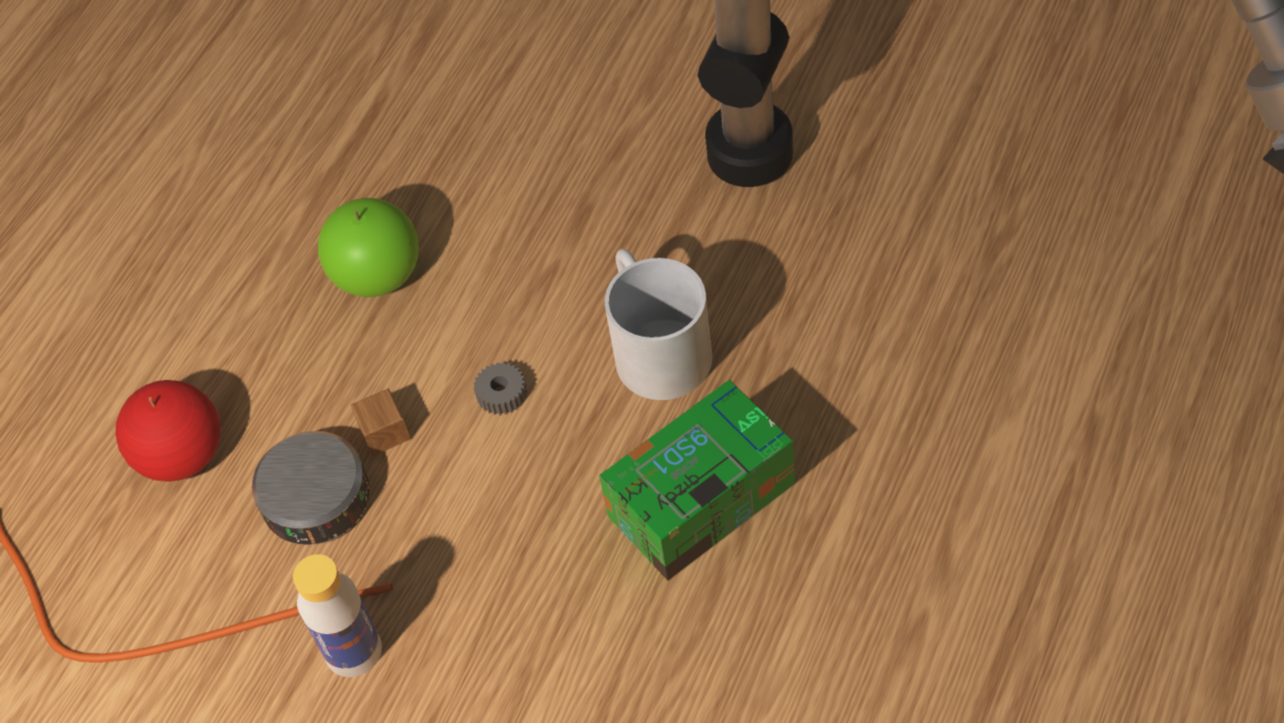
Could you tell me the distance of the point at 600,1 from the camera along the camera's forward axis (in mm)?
1735

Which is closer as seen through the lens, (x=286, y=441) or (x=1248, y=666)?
(x=1248, y=666)

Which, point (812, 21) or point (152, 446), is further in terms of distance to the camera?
point (812, 21)

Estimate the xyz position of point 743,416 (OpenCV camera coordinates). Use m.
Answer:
(0.075, 0.040, 1.400)

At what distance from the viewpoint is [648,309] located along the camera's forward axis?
1.514 m

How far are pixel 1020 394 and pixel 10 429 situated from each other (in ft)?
2.636

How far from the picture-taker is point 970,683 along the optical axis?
1338mm

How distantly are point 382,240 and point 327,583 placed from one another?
337 mm

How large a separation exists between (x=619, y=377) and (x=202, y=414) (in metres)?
0.324

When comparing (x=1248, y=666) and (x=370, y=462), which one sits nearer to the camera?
(x=1248, y=666)

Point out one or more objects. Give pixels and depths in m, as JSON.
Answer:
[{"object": "mug", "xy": [657, 313], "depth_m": 1.520}, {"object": "box", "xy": [698, 479], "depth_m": 1.374}]

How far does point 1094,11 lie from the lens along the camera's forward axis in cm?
167.5

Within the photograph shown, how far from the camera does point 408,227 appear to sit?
1.539 metres

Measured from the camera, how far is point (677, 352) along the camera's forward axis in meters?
1.441

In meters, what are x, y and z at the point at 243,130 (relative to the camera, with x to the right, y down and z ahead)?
(-0.354, -0.205, 1.686)

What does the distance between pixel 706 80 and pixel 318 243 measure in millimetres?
340

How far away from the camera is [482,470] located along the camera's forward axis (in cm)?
147.0

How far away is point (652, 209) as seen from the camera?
5.237ft
